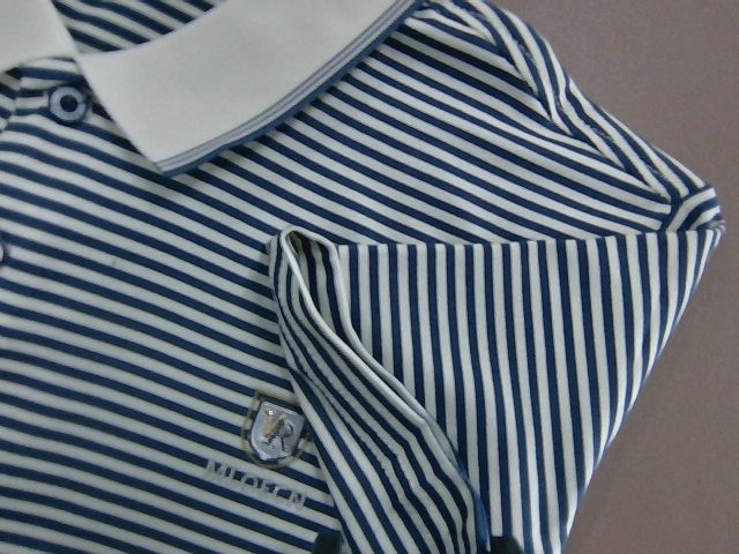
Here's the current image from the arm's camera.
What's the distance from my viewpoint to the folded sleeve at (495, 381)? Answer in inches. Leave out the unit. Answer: 6.6
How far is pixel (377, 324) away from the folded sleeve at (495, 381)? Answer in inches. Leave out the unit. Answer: 1.6
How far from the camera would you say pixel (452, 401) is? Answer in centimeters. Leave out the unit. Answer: 16.6
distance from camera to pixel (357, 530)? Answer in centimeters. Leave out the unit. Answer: 16.4
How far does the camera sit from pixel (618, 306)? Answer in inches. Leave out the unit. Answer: 6.8
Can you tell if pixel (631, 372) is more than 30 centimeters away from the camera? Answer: no
